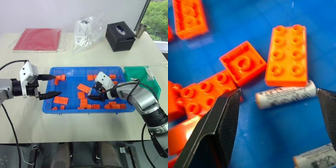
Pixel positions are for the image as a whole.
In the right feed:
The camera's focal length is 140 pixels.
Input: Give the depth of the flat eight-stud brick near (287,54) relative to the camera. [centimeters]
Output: 11.7 cm
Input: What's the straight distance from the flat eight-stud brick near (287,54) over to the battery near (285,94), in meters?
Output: 0.035 m
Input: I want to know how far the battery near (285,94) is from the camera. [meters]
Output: 0.108 m
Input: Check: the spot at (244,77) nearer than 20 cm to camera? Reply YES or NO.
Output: YES
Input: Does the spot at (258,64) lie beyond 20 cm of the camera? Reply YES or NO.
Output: NO
